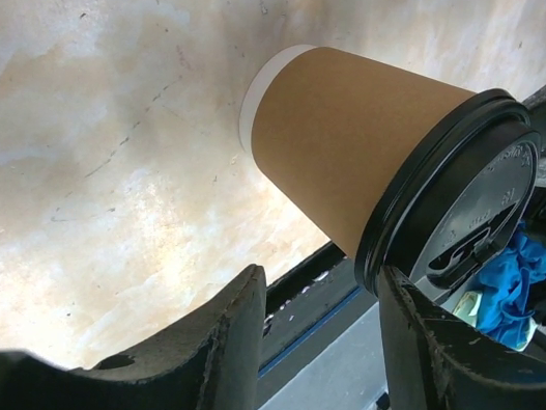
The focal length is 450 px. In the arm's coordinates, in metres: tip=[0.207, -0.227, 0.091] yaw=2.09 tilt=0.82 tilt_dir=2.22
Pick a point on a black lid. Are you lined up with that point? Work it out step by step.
Black lid: pixel (450, 209)
Where the gripper would land, going straight down: (183, 171)
Offset right in the image ≈ 0.032 m
Offset up in the image ≈ 0.023 m (measured in the arm's xy plane; from this camera angle, the point appears below the landing spot)
Image right, in the arm's axes = (cos(yaw), sin(yaw)) = (cos(2.09), sin(2.09)) = (-0.496, 0.868)
Image up, in the arm's axes = (-sin(yaw), cos(yaw)) = (-0.868, -0.496)
Move = offset right · image right + offset up · image up = 0.032 · (-0.496, 0.868) + 0.023 · (-0.868, -0.496) = (-0.036, 0.016) m
New position = tip + move = (0.207, -0.227) + (-0.036, 0.016) = (0.171, -0.211) m
Distance to move = √((-0.036)² + 0.016²) = 0.039 m
Lined up (within 0.02 m)? 0.039 ≥ 0.02, so no
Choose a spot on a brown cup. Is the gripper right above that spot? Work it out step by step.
Brown cup: pixel (340, 112)
Where the gripper would land, going straight down: (183, 171)
Offset right in the image ≈ 0.040 m
Offset up in the image ≈ 0.031 m
Image right, in the arm's axes = (cos(yaw), sin(yaw)) = (cos(2.09), sin(2.09)) = (-0.496, 0.868)
Image up, in the arm's axes = (-sin(yaw), cos(yaw)) = (-0.868, -0.496)
Move = offset right · image right + offset up · image up = 0.040 · (-0.496, 0.868) + 0.031 · (-0.868, -0.496) = (-0.047, 0.019) m
New position = tip + move = (0.207, -0.227) + (-0.047, 0.019) = (0.160, -0.208) m
Distance to move = √((-0.047)² + 0.019²) = 0.051 m
Lined up (within 0.02 m)? 0.051 ≥ 0.02, so no
